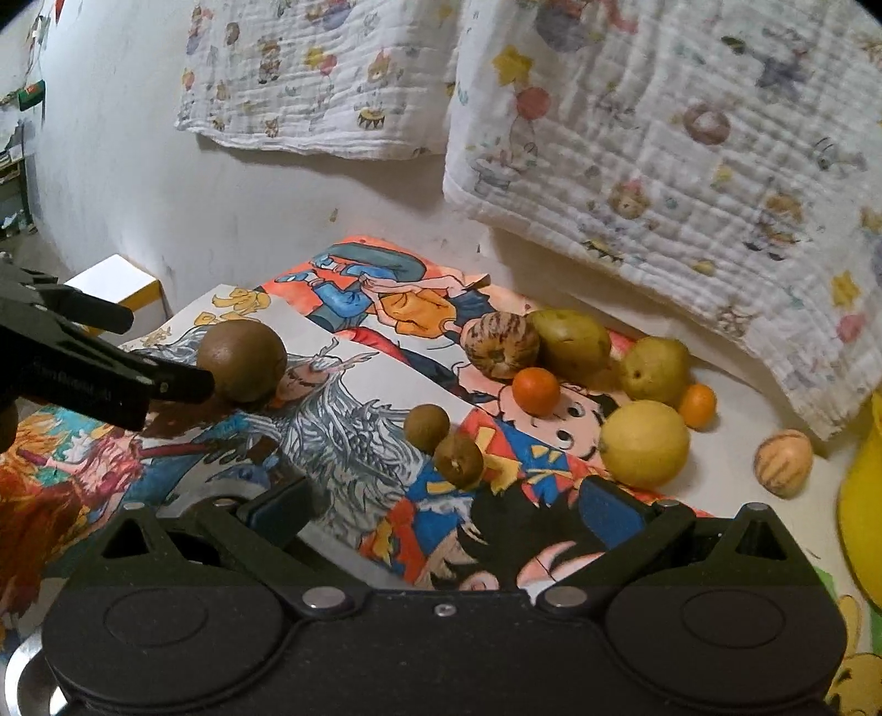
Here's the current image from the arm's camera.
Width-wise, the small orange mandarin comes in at 1.4 inches.
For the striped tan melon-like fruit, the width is 2.0 inches.
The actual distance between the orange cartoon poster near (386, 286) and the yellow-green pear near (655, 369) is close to 9.8 inches.
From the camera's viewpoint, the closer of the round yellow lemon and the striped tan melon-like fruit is the round yellow lemon.
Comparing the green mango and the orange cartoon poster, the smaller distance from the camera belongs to the green mango.
